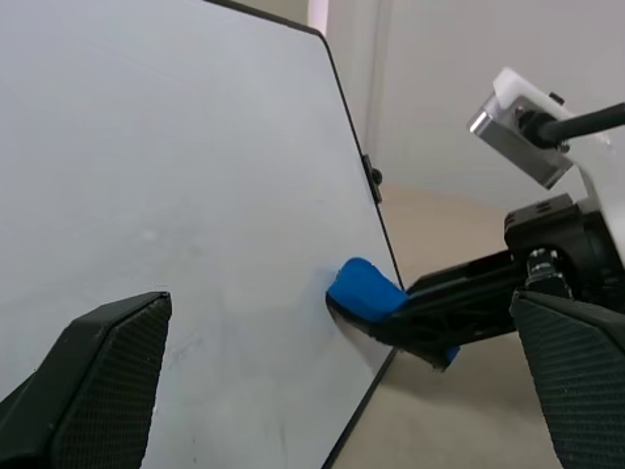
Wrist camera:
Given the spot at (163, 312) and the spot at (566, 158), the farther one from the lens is the spot at (566, 158).
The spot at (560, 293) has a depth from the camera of 172 mm.
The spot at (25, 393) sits 62 mm from the camera.
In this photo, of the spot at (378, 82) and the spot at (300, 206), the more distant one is the spot at (378, 82).
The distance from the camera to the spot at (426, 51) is 828 mm.
